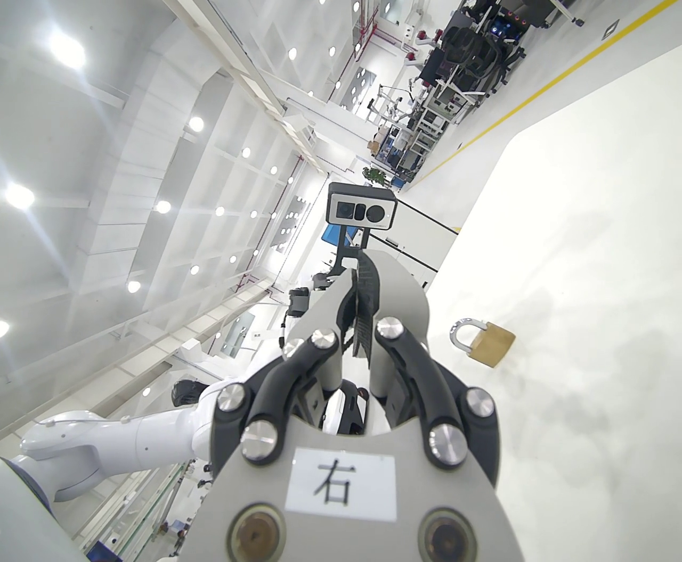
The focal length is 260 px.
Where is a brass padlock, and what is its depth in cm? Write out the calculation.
Position in the image: (491, 344)
Endpoints: (471, 358), (488, 322)
Apparent size = sqrt((488 - 471)^2 + (358 - 322)^2) = 40 px
Real size: about 4.3 cm
Distance = focal length * real size / apparent size = 260 * 4.3 / 40 = 27.9 cm
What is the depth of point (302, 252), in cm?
641.6
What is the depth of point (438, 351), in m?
0.40
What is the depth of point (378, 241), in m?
2.07
